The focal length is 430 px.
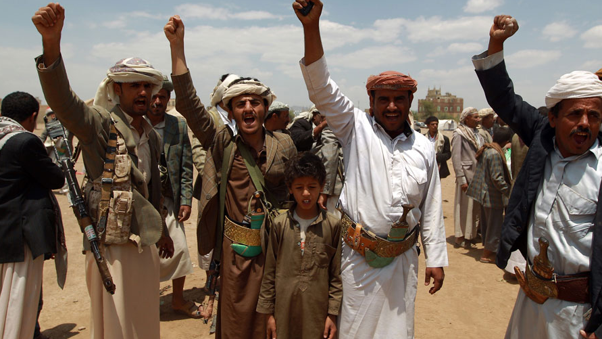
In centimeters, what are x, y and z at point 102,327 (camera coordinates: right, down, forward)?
(-125, 99, 274)

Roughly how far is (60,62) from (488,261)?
602 centimetres

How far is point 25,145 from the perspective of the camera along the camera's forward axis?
314cm

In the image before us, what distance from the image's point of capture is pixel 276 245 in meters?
2.59

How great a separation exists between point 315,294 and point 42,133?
8.00 meters

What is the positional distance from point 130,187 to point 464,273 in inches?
191

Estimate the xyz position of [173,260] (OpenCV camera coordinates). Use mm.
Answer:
(-1291, 923, 4415)

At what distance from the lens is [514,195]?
2.39 m

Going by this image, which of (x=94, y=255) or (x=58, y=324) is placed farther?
(x=58, y=324)

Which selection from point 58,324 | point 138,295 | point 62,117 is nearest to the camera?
point 62,117

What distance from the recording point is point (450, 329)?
4.27 metres

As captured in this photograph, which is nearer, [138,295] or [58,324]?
[138,295]

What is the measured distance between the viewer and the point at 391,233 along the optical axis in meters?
2.52

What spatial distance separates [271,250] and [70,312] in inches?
126

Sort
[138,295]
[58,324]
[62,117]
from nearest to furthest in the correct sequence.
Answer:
[62,117] < [138,295] < [58,324]

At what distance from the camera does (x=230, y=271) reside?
8.84 feet

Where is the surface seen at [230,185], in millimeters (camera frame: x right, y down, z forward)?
(-456, 101, 2785)

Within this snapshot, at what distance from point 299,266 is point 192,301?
8.66 ft

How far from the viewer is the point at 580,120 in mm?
2080

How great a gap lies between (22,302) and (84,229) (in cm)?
102

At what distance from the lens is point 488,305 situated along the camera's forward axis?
486 centimetres

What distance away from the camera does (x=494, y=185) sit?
6.08 m
